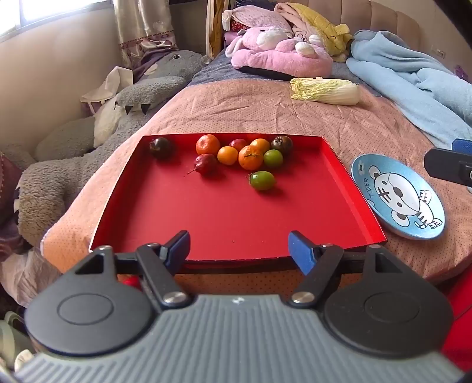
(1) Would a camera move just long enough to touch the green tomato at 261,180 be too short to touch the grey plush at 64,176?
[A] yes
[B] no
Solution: [A] yes
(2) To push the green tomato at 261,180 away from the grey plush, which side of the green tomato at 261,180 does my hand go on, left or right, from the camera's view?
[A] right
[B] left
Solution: [B] left
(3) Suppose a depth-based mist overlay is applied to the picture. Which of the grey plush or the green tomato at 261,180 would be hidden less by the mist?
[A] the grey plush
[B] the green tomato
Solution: [B] the green tomato
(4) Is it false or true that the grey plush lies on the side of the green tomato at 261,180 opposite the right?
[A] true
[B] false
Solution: [A] true
